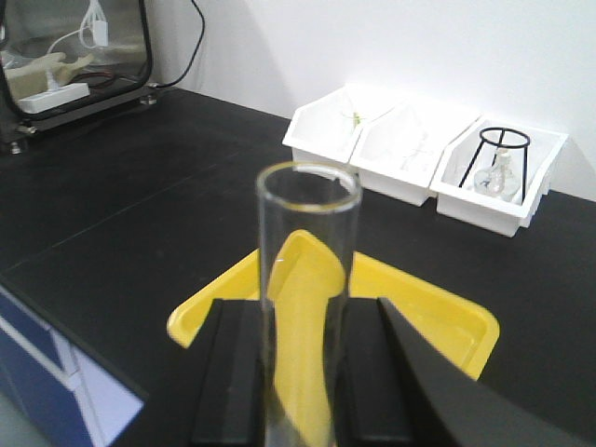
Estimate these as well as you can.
Quick one: depth of the test tube @ (306, 234)? Relative to the camera, the test tube @ (306, 234) sits at a depth of 3.6 inches.
Quick one: depth of pixel (561, 241)? Relative to the camera, pixel (561, 241) sits at a depth of 29.5 inches.
Quick one: depth of pixel (386, 96)? Relative to the camera, pixel (386, 96) sits at a depth of 39.9 inches.
Quick one: depth of pixel (237, 399)? Relative to the camera, pixel (237, 399) sits at a depth of 3.3 inches.
Quick one: depth of pixel (185, 84)? Relative to the camera, pixel (185, 84) sits at a depth of 54.4 inches.
Quick one: depth of pixel (218, 272)? Relative to the camera, pixel (218, 272) sits at a depth of 26.8 inches.
How much distance lies between pixel (561, 241) and the test tube @ (306, 234), point to point? distance from pixel (561, 241) to the test tube @ (306, 234) is roughly 30.8 inches
